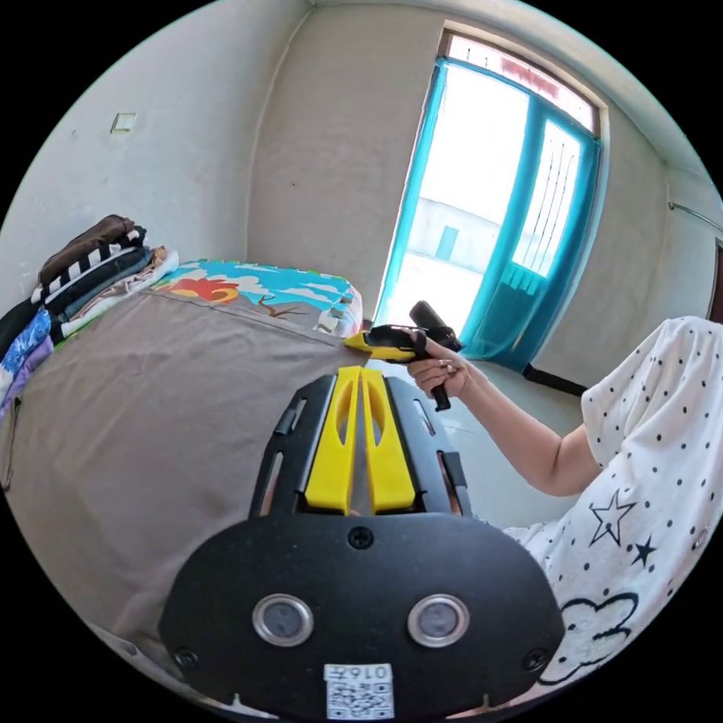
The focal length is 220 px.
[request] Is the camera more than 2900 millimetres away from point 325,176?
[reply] no
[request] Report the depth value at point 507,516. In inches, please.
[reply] Around 31.6 inches.
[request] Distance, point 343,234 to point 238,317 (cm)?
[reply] The distance is about 163.9 centimetres.
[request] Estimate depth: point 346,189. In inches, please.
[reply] Looks like 58.0 inches.
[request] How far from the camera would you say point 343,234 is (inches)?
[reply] Somewhere near 65.9 inches.
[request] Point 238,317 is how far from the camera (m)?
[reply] It's 0.371 metres away.
